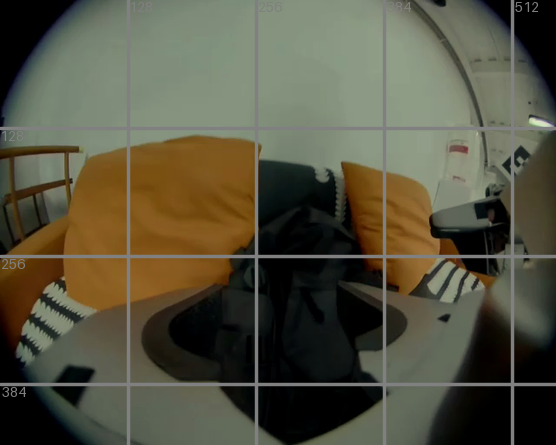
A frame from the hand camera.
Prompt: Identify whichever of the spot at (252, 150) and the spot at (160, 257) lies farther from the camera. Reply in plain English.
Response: It's the spot at (252, 150).

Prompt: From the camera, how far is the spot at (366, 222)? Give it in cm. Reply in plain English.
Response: It's about 28.6 cm away.

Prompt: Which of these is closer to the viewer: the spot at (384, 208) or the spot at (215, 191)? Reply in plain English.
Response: Looks like the spot at (215, 191).

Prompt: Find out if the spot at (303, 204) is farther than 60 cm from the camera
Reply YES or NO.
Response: NO

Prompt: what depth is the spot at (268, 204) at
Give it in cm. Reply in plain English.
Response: Roughly 33.0 cm from the viewpoint.

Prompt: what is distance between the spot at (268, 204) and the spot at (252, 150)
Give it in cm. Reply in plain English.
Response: I get 13.4 cm.

